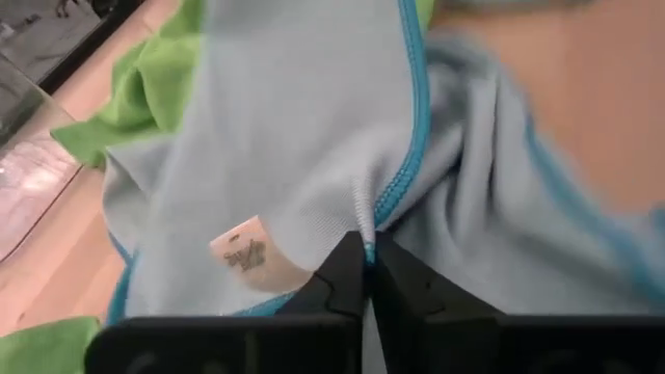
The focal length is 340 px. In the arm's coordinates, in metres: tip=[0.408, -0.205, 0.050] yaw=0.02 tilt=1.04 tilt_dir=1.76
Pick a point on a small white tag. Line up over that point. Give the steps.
Small white tag: at (245, 249)
Spot straight below the gripper: (393, 304)
Offset right in the image ≈ -0.053 m
Offset up in the image ≈ 0.014 m
Image right, in the arm's axes = (cos(yaw), sin(yaw)) = (cos(0.02), sin(0.02)) = (1.000, 0.020)
Image up, in the arm's axes = (-sin(yaw), cos(yaw)) = (-0.020, 1.000)
Move = offset right × image right + offset up × image up = -0.053 × (1.000, 0.020) + 0.014 × (-0.020, 1.000) = (-0.053, 0.013) m
Goal = tip + move = (0.408, -0.205) + (-0.053, 0.013) = (0.355, -0.192) m
Distance to move = √((-0.053)² + 0.013²) = 0.055 m
Lined up before the move (within 0.02 m)? 0.055 ≥ 0.02, so no
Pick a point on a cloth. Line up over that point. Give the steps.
Cloth: at (43, 349)
Spot straight below the gripper: (393, 304)
Offset right in the image ≈ -0.177 m
Offset up in the image ≈ -0.011 m
Image right, in the arm's axes = (cos(yaw), sin(yaw)) = (cos(0.02), sin(0.02)) = (1.000, 0.020)
Image up, in the arm's axes = (-sin(yaw), cos(yaw)) = (-0.020, 1.000)
Move = offset right × image right + offset up × image up = -0.177 × (1.000, 0.020) + (-0.011) × (-0.020, 1.000) = (-0.177, -0.015) m
Goal = tip + move = (0.408, -0.205) + (-0.177, -0.015) = (0.231, -0.220) m
Distance to move = √((-0.177)² + (-0.015)²) = 0.178 m
Lined up before the move (within 0.02 m)? 0.178 ≥ 0.02, so no
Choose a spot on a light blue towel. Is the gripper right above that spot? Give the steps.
Light blue towel: at (351, 133)
Spot straight below the gripper: (393, 304)
Offset right in the image ≈ -0.005 m
Offset up in the image ≈ 0.064 m
Image right, in the arm's axes = (cos(yaw), sin(yaw)) = (cos(0.02), sin(0.02)) = (1.000, 0.020)
Image up, in the arm's axes = (-sin(yaw), cos(yaw)) = (-0.020, 1.000)
Move = offset right × image right + offset up × image up = -0.005 × (1.000, 0.020) + 0.064 × (-0.020, 1.000) = (-0.006, 0.064) m
Goal = tip + move = (0.408, -0.205) + (-0.006, 0.064) = (0.402, -0.141) m
Distance to move = √((-0.006)² + 0.064²) = 0.064 m
Lined up (within 0.02 m)? 0.064 ≥ 0.02, so no
